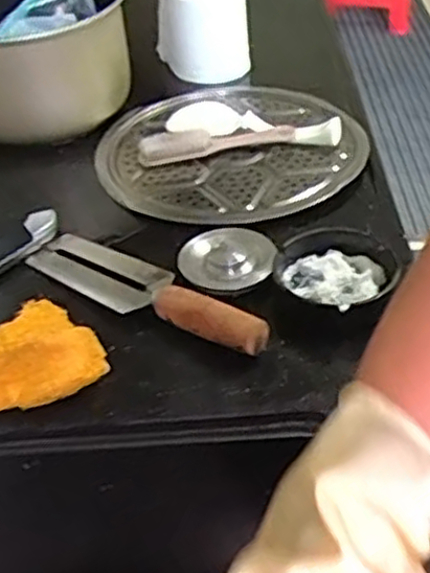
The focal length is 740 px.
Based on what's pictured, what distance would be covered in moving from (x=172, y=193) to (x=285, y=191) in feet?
0.367

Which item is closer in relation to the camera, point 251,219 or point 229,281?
point 229,281

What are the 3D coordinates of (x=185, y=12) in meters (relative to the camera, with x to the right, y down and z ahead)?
(-0.033, -0.328, 0.936)

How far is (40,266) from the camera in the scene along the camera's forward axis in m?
0.665

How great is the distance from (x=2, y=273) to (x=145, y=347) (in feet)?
0.520

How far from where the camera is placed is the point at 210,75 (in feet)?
3.120

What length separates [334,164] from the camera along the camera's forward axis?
0.773m

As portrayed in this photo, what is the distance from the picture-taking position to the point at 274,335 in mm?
578

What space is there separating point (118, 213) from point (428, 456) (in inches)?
21.01

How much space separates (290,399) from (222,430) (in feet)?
0.178

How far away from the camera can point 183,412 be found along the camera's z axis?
0.532m

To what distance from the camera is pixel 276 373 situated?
0.549 m

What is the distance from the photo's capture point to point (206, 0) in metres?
0.941

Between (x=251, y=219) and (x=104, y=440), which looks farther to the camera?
(x=251, y=219)

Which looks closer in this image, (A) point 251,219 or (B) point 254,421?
(B) point 254,421

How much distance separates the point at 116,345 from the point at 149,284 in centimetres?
6.5

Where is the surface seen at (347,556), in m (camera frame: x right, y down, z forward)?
(0.052, 0.107, 0.279)

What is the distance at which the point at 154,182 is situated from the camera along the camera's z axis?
769mm

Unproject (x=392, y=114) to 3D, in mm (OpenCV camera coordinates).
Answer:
(652, -622, 2731)

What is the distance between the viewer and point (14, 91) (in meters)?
0.823

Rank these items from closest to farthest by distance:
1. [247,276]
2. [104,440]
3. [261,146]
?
1. [104,440]
2. [247,276]
3. [261,146]

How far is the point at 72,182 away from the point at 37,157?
6.4 centimetres

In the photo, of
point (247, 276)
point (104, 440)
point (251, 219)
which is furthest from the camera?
point (251, 219)
